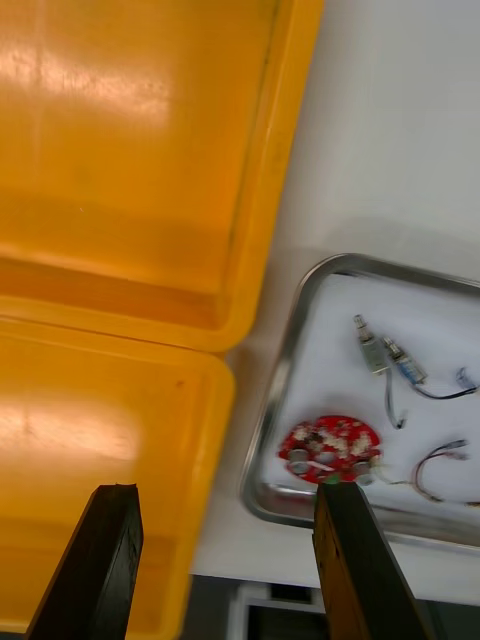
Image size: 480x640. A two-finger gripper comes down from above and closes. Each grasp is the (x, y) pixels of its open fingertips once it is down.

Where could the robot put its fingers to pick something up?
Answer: [[345, 365], [398, 336]]

